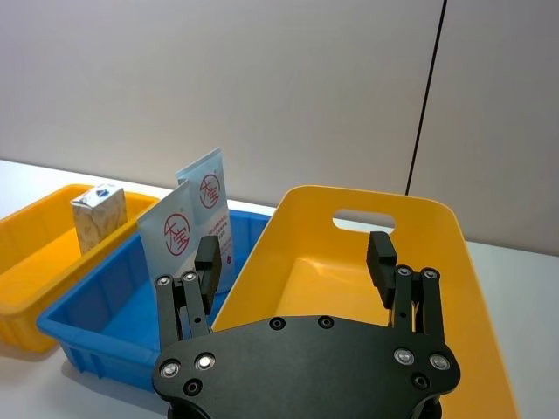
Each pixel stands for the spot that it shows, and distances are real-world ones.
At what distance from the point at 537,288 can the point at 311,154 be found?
34.4 centimetres

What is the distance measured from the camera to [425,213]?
0.38 meters

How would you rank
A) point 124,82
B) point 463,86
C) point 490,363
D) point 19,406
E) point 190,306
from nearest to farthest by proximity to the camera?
point 190,306 → point 490,363 → point 19,406 → point 463,86 → point 124,82

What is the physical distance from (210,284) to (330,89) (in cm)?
37.3

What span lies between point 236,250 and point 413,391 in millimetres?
428

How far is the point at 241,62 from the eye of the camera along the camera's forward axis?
1.590 feet

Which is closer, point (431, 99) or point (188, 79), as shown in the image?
point (431, 99)

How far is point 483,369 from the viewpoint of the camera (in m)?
0.22

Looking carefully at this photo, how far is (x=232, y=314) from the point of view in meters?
0.26

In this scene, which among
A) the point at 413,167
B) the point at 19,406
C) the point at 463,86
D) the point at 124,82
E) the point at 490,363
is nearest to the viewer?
the point at 490,363

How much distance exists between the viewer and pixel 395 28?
1.301 feet

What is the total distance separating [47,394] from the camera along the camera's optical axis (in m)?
0.34

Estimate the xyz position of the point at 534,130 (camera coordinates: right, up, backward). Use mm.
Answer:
(300, 91, -401)

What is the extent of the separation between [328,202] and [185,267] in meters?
0.18

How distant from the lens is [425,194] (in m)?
0.48

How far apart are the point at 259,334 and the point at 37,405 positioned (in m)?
0.34

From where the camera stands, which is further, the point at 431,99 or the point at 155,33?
the point at 155,33

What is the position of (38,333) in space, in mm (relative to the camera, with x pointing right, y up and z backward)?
(-254, -132, -355)

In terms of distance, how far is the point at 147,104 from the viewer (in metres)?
0.58

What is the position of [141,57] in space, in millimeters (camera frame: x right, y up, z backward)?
(-220, 237, -537)

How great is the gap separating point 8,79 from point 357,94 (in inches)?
26.67

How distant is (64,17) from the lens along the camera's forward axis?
0.55m

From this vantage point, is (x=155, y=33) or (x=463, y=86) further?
(x=155, y=33)
